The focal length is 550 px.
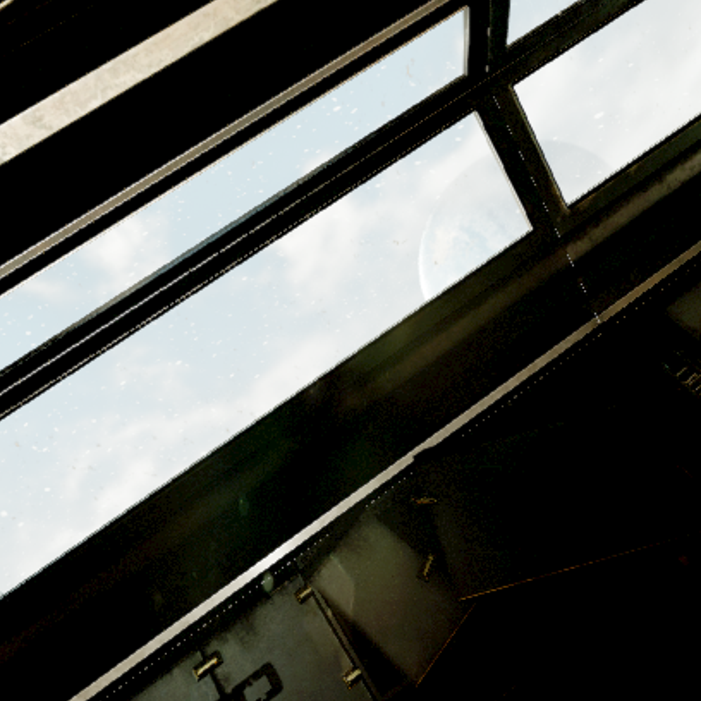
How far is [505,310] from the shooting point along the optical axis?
252cm

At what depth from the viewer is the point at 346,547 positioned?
240cm

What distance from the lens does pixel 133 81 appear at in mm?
1525

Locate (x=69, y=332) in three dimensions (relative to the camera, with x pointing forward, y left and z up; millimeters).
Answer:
(1992, 1029, 63)

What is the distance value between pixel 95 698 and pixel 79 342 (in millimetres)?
1521

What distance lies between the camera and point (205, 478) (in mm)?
2264

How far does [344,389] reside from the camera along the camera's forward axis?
237cm

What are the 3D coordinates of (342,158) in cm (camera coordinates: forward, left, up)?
(217, 3, 75)

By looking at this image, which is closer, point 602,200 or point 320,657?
point 320,657

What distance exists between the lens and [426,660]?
2140mm

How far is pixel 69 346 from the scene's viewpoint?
2035mm

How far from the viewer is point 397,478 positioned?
2.50 meters

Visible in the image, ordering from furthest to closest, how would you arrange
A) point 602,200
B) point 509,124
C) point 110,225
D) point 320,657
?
point 602,200
point 509,124
point 320,657
point 110,225

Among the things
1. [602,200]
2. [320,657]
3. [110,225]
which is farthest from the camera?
[602,200]

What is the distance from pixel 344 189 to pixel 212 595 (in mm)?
1808

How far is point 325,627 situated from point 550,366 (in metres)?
1.55

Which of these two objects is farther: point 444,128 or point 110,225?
point 444,128

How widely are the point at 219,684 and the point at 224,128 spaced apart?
2.16 metres

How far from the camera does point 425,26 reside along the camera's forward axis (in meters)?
1.96

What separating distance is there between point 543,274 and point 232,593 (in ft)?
6.55

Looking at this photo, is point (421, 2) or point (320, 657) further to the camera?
point (320, 657)

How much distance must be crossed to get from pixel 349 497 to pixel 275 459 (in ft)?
1.27

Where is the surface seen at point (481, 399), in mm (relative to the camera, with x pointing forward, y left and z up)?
(2559, -607, -231)
